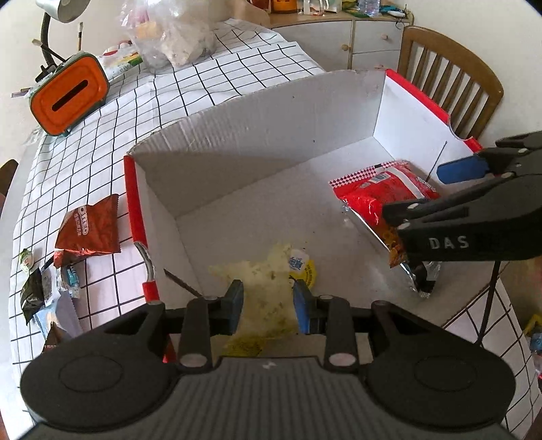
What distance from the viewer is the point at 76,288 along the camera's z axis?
0.233 meters

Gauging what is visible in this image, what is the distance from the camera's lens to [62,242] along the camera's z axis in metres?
0.230

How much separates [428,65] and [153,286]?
3.489 ft

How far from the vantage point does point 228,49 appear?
0.497 meters

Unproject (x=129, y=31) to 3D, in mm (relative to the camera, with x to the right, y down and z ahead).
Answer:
(-310, -430, 371)

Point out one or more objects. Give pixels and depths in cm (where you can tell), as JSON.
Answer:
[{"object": "pale yellow snack bag", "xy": [268, 298], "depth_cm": 17.1}, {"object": "Oreo packet", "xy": [90, 230], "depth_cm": 24.2}, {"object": "orange tissue box", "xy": [68, 95]}, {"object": "checked tablecloth", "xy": [163, 91], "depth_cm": 43.0}]

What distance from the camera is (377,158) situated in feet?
0.946

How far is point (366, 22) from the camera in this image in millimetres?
588

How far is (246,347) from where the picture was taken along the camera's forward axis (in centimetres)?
18.2

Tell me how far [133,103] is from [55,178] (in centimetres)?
22.2

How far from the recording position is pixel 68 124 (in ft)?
1.327

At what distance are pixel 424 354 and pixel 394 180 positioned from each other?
7.50 inches

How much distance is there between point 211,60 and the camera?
0.474 m

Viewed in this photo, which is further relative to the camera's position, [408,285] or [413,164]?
[413,164]

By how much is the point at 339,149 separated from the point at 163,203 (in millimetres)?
216

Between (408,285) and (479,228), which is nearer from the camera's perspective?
(479,228)

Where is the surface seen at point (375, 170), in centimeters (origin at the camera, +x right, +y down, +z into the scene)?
(10.9, -5.7, 23.9)

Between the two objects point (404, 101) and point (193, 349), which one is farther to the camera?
point (404, 101)
